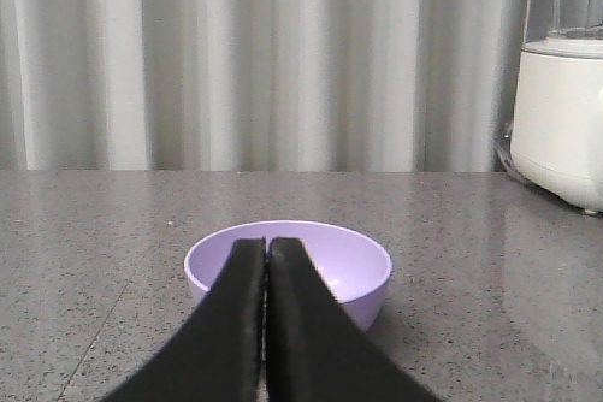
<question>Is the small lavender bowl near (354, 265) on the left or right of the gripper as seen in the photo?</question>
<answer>right</answer>
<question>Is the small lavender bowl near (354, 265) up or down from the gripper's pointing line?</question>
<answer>down</answer>
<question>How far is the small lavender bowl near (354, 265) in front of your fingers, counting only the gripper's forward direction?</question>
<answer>approximately 25.8 cm</answer>
